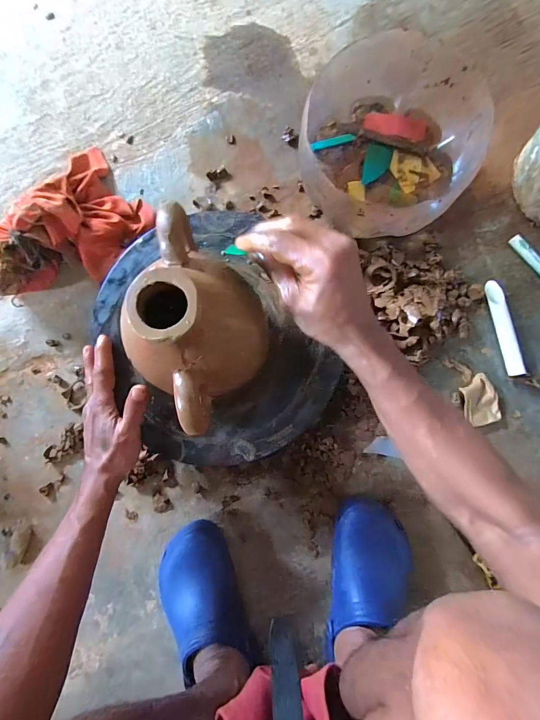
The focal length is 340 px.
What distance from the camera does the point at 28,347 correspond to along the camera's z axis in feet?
1.826

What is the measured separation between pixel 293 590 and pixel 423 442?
36.6 centimetres

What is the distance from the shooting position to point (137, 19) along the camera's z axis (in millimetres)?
584

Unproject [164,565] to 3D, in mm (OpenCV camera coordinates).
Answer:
(-154, 299, 492)

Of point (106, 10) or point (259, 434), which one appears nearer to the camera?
point (259, 434)

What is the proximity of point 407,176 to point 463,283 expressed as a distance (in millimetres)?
189

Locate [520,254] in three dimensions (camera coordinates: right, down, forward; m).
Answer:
(0.389, -0.164, 0.523)

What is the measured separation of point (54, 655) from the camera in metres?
0.307

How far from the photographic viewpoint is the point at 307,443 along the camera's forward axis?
1.687 ft

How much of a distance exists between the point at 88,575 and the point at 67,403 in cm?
28.1

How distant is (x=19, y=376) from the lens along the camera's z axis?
553 millimetres

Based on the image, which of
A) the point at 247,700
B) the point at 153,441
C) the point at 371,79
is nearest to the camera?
the point at 247,700

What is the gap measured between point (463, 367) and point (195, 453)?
1.382ft

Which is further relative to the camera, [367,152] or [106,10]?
[106,10]

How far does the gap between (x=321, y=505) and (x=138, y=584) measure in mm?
305

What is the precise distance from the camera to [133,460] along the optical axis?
1.302 ft

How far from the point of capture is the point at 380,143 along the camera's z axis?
1.735 ft

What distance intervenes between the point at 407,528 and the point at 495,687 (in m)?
0.422

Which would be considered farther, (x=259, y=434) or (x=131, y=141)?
(x=131, y=141)

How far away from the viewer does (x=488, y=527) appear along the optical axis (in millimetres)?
305

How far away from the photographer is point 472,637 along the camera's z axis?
0.151 metres

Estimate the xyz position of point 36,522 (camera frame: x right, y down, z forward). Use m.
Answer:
(-0.370, 0.258, 0.534)

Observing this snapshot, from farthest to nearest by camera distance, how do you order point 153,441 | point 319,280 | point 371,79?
point 371,79, point 153,441, point 319,280
